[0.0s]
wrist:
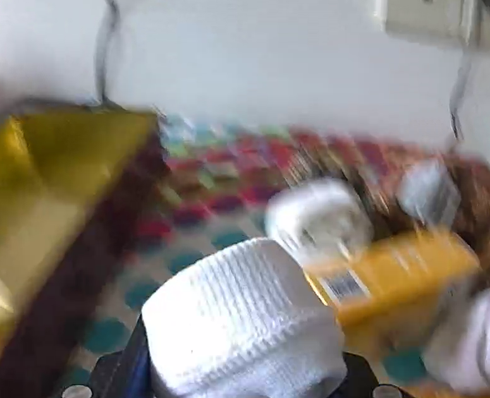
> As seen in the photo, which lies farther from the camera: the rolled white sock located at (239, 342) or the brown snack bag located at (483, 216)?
brown snack bag
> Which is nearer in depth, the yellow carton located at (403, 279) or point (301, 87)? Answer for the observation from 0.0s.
yellow carton located at (403, 279)
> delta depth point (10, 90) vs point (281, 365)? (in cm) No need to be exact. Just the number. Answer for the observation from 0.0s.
39
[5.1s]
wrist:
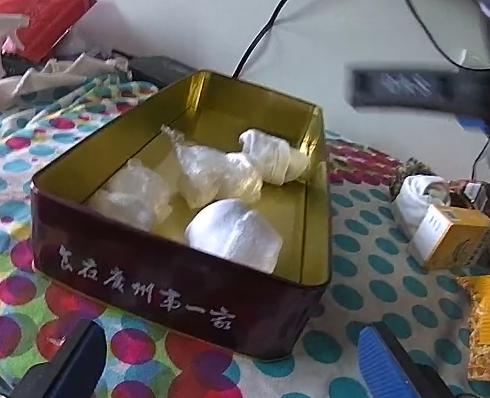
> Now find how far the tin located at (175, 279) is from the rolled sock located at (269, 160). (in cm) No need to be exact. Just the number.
19
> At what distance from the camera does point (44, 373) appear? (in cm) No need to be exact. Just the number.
8
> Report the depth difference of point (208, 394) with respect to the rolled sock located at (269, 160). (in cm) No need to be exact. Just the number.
-17
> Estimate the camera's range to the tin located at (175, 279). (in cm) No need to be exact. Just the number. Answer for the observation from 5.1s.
17
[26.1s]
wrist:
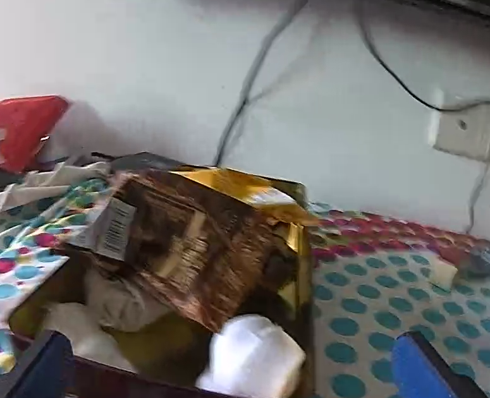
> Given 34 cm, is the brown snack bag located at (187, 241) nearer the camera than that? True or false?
true
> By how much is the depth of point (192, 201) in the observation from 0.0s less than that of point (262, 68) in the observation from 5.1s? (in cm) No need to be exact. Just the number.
28
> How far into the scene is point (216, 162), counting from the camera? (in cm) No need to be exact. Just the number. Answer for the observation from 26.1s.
61
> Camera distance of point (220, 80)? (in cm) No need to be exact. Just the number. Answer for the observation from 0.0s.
41
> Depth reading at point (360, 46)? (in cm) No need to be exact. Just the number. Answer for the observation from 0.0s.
35
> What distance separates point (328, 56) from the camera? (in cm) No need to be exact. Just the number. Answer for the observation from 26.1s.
52
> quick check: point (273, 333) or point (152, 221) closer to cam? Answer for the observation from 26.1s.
point (273, 333)
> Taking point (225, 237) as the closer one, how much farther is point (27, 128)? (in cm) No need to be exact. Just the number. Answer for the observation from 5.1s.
13
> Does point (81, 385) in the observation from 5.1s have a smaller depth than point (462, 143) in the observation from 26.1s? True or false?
true
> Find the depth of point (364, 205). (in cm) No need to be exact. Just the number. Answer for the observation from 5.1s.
39
